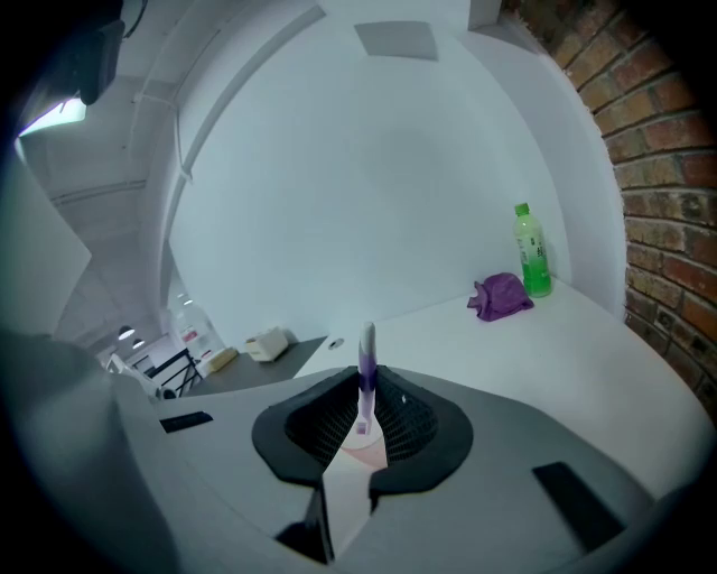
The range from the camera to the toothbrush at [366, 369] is 10 cm.
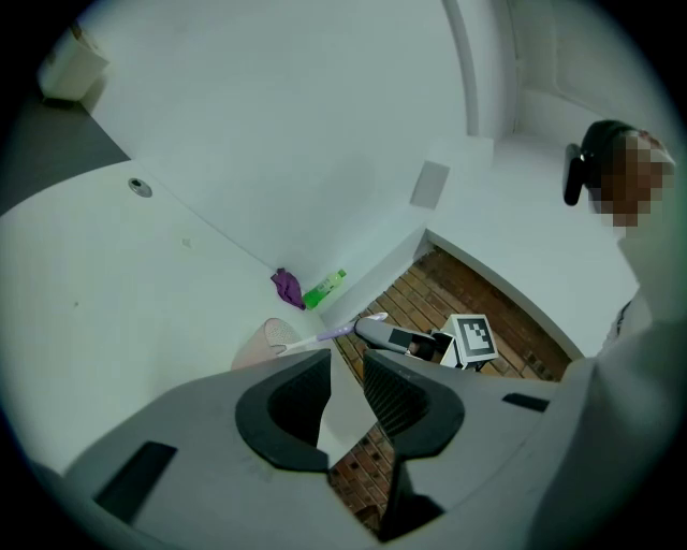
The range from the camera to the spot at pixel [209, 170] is 29 cm.
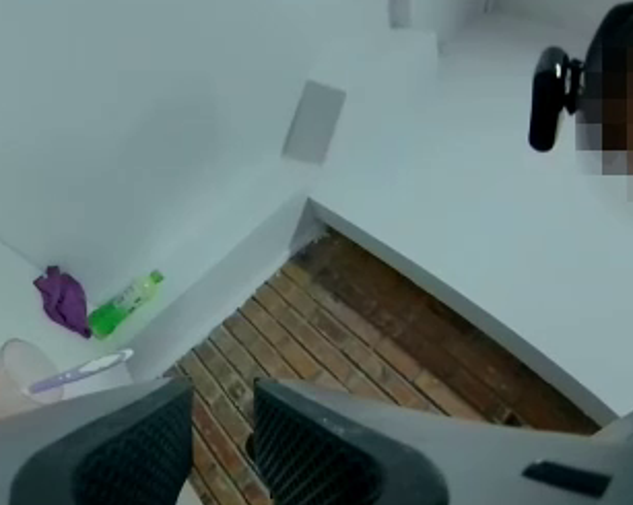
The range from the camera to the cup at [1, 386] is 17 cm.
